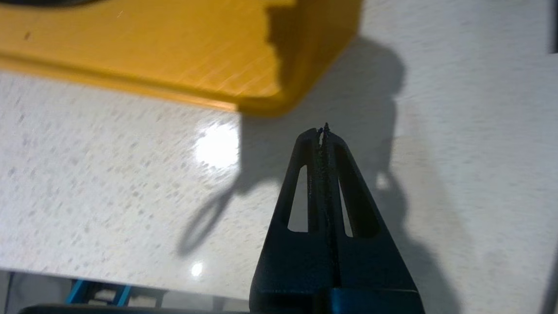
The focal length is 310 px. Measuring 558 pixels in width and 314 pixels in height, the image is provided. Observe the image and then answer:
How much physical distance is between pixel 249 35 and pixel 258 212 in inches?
5.13

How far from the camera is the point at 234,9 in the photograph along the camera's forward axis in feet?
0.697

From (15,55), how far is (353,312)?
258 millimetres

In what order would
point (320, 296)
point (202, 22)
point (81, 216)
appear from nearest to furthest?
point (320, 296), point (202, 22), point (81, 216)

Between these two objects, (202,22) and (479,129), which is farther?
(479,129)

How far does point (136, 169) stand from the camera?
0.756 feet

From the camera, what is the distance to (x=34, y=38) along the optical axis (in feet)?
0.682

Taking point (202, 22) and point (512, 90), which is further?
point (512, 90)

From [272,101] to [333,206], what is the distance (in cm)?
14.7

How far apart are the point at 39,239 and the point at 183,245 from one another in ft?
0.348

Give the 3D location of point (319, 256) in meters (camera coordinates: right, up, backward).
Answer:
(0.010, -0.025, -0.079)

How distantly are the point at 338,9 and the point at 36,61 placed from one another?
20.6 centimetres

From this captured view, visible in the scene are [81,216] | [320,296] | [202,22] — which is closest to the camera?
[320,296]

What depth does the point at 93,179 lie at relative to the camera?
230 mm

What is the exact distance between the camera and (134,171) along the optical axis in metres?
0.231

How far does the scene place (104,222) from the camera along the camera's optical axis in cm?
23.7

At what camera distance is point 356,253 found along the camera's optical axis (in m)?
0.078

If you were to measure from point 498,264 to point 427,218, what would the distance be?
0.089 m

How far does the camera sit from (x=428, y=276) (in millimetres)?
266

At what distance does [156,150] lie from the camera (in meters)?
0.229

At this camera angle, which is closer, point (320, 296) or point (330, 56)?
point (320, 296)

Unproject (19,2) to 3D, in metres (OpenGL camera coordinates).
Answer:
(-0.161, 0.096, -0.196)

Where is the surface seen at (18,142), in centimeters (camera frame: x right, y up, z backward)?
(-18.2, 1.0, -22.2)
